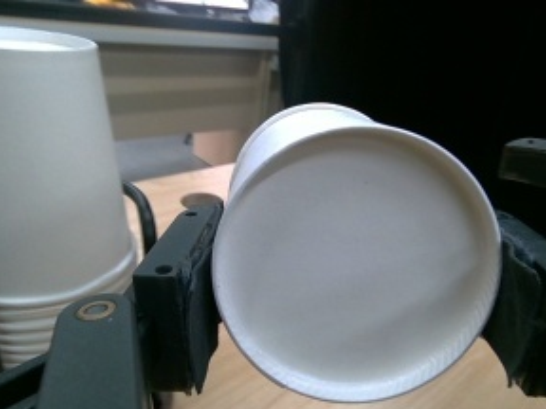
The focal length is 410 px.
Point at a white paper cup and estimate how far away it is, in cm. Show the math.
Position in the image: (357, 248)
Edges: (220, 223), (491, 302)
Size in the image = sqrt((491 - 220)^2 + (302 - 223)^2) = 282 px
Physical size: about 6.0 cm
Distance from the camera = focal length * physical size / size in the image = 410 * 6.0 / 282 = 8.7 cm
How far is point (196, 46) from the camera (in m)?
1.61
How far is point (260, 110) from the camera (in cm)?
197.7
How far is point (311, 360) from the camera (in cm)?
9.1
